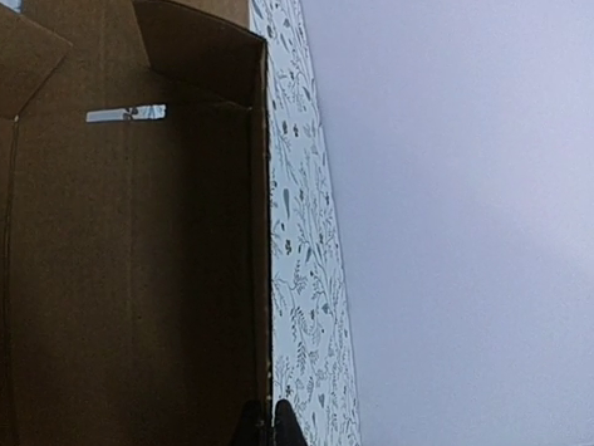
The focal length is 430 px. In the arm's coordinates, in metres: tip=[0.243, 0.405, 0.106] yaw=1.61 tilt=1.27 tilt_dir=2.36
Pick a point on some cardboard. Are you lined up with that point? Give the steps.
Cardboard: at (65, 279)
Going straight down, the gripper lands at: (38, 379)
Error right in the image ≈ 0.003 m
Error up in the image ≈ 0.036 m
Image right, in the arm's axes = (cos(yaw), sin(yaw)) = (cos(1.61), sin(1.61)) = (-0.039, 0.999)
Image up, in the arm's axes = (-sin(yaw), cos(yaw)) = (-0.999, -0.039)
Move = error right × image right + error up × image up = 0.003 × (-0.039, 0.999) + 0.036 × (-0.999, -0.039) = (-0.036, 0.002) m
Target = tip + move = (0.243, 0.405) + (-0.036, 0.002) = (0.207, 0.407) m
Length of the move = √((-0.036)² + 0.002²) = 0.036 m
Lined up (within 0.02 m)? 0.036 ≥ 0.02, so no
